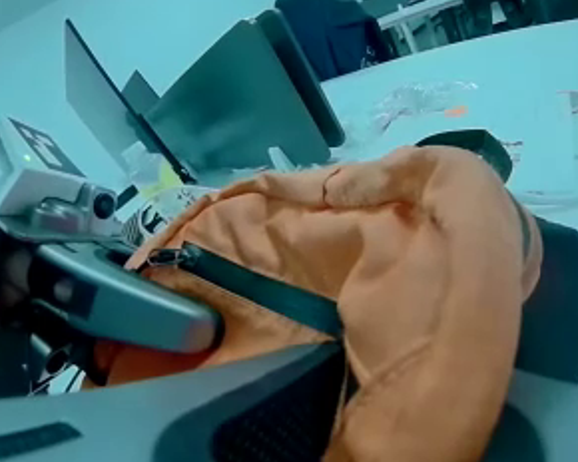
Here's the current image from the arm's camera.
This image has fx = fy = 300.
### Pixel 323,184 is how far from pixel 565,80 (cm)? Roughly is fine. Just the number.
43

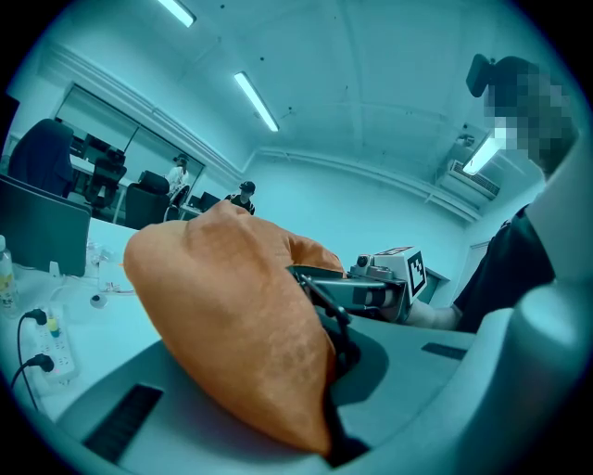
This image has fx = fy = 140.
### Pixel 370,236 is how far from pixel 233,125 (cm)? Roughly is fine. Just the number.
360

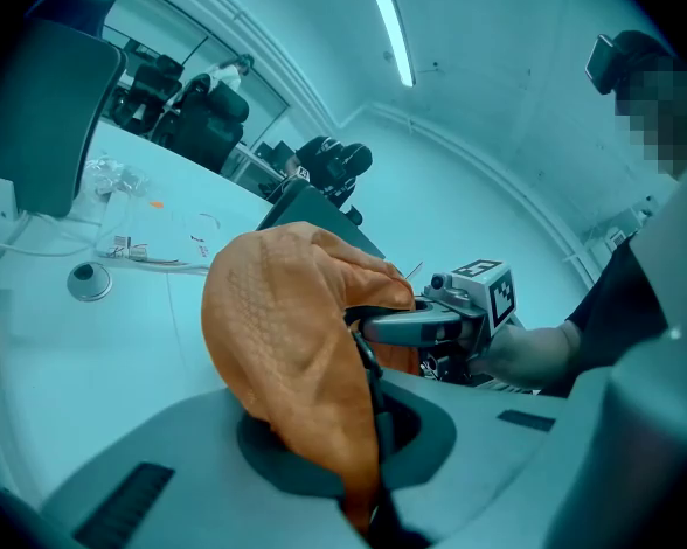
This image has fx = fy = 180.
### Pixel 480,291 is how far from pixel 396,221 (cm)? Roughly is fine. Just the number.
232

